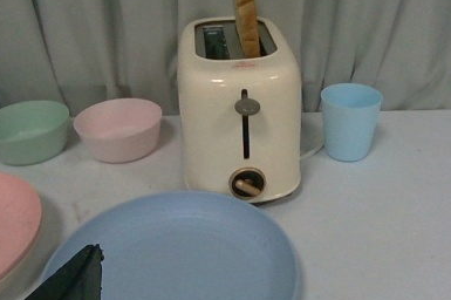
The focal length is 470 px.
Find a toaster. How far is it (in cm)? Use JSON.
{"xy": [239, 102], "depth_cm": 44.8}
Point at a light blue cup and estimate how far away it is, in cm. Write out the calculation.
Location: (346, 145)
Edge pixels: (352, 83), (352, 161)
Size in pixels = 161 − 83 = 78 px
Real size ≈ 10.3 cm
Depth = focal length × real size / size in pixels = 470 × 10.3 / 78 = 62.1 cm
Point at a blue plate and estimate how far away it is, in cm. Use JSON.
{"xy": [200, 268], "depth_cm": 44.3}
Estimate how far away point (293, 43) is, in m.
0.634
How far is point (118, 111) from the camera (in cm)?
67.5
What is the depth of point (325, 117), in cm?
60.1
